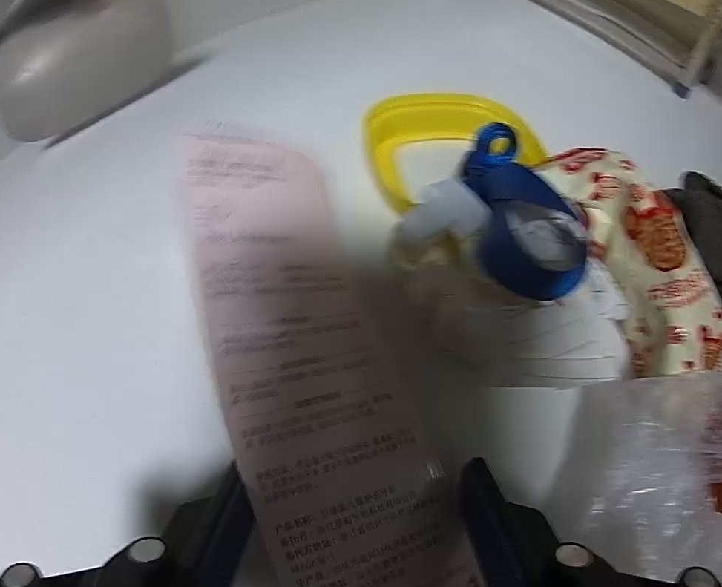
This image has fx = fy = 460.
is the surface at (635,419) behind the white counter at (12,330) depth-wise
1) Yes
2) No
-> 2
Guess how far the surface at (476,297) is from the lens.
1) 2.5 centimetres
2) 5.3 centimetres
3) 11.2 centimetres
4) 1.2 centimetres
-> 3
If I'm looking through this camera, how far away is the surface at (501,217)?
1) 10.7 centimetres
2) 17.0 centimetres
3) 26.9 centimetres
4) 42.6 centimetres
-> 1
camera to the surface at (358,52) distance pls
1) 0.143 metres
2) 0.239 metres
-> 2
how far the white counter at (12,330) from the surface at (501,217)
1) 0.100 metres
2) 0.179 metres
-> 2
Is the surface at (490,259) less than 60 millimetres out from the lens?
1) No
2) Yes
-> 1
